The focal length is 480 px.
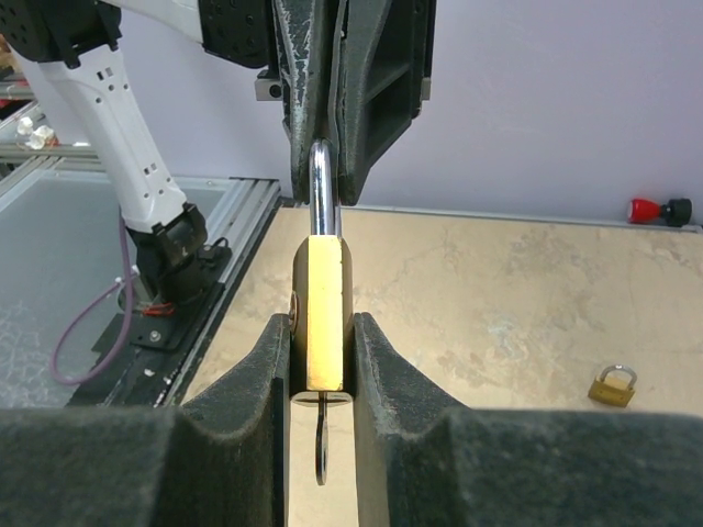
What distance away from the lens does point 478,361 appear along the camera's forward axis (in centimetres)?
56.5

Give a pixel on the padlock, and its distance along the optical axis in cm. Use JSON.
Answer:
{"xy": [321, 296], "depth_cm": 11.9}

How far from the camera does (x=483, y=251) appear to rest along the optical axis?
70.6 centimetres

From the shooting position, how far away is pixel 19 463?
3.1 cm

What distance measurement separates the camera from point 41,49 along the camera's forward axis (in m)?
0.401

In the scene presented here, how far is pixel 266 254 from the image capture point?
0.737m

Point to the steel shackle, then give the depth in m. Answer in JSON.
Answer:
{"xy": [321, 186], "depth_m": 0.142}

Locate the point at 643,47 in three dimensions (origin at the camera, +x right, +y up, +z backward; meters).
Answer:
(0.368, 0.273, -0.618)

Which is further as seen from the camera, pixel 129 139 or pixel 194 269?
pixel 194 269

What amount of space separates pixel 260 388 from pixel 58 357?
63.7cm

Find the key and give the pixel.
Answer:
(321,446)

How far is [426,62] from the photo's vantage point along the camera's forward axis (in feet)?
0.656

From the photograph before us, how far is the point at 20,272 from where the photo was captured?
730 mm

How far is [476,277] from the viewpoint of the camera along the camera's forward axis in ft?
2.192

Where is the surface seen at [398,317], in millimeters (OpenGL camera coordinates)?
(60, -71, -622)

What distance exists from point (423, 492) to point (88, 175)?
107.2 cm

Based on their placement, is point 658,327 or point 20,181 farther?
point 20,181

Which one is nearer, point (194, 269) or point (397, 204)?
point (194, 269)

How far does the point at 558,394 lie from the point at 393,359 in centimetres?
49.1

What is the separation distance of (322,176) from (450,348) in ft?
1.553
